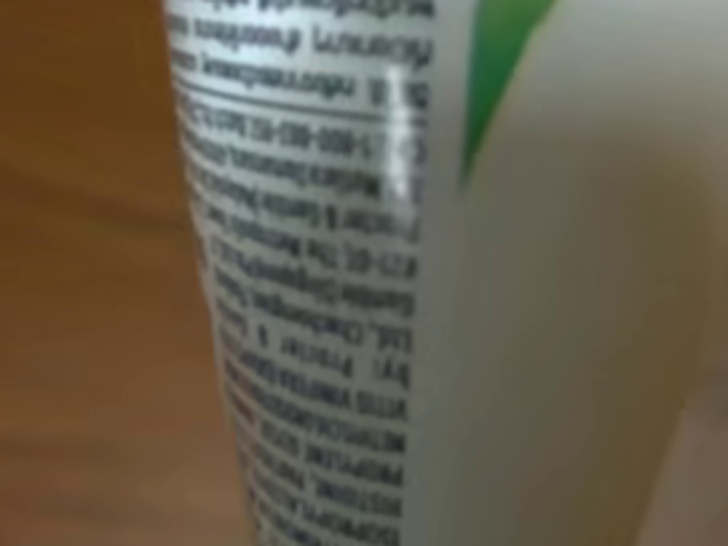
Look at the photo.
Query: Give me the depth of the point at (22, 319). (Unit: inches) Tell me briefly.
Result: The depth of the point at (22, 319) is 14.0 inches.
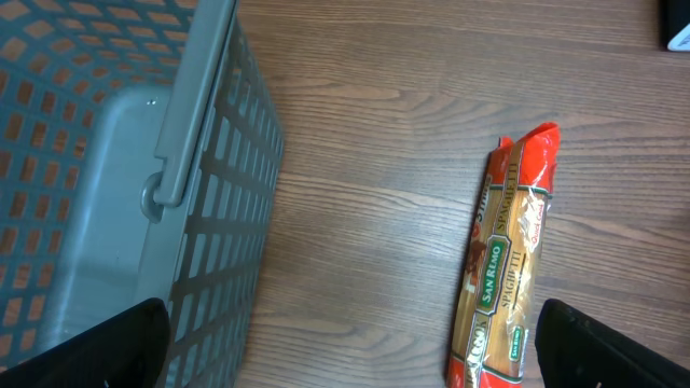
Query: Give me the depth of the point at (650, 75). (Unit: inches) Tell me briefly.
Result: The depth of the point at (650, 75) is 15.9 inches.
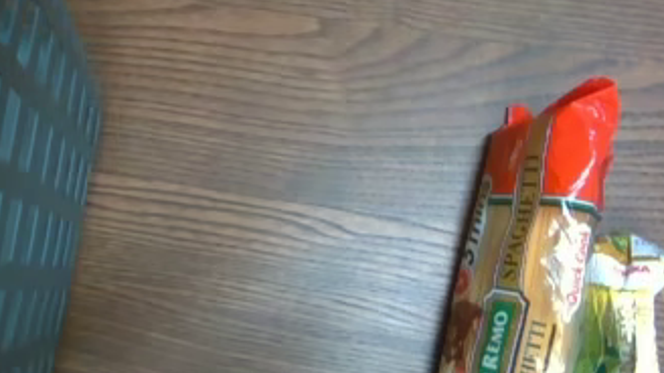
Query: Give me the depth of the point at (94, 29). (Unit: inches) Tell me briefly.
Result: The depth of the point at (94, 29) is 16.7 inches.
